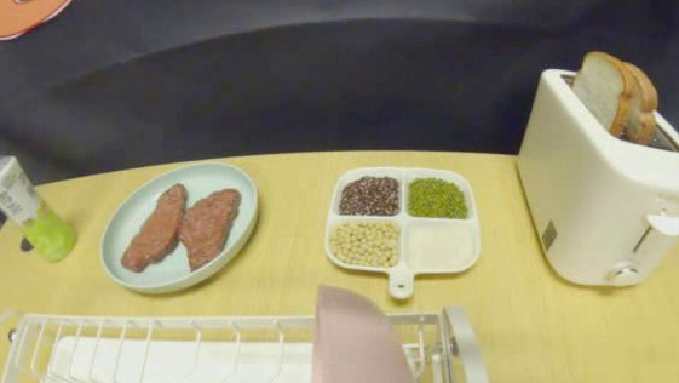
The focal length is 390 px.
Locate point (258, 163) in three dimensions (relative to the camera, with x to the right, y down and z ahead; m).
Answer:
(-0.120, -0.052, 0.576)

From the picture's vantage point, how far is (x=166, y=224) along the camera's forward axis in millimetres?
459

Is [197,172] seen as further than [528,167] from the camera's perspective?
Yes

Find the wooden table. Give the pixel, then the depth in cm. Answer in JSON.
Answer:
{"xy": [611, 373], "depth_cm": 25.5}

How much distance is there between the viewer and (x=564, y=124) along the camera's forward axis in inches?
12.55

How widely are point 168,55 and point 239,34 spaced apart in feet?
0.371

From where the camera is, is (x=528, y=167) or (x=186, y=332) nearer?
(x=186, y=332)

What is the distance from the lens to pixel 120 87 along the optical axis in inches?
21.51

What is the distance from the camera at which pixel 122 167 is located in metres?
0.662

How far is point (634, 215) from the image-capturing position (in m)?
0.257

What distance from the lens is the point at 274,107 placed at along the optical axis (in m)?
0.589

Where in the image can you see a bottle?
[24, 204]

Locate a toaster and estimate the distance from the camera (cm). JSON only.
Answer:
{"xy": [605, 186], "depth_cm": 26.4}

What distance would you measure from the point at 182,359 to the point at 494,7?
61.1 centimetres

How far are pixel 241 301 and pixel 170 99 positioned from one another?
0.400 metres

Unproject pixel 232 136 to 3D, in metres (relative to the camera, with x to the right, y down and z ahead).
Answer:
(-0.173, -0.111, 0.625)

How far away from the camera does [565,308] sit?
320mm

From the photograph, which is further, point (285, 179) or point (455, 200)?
point (285, 179)

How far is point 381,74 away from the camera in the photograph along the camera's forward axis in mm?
546

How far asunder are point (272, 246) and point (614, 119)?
15.46 inches
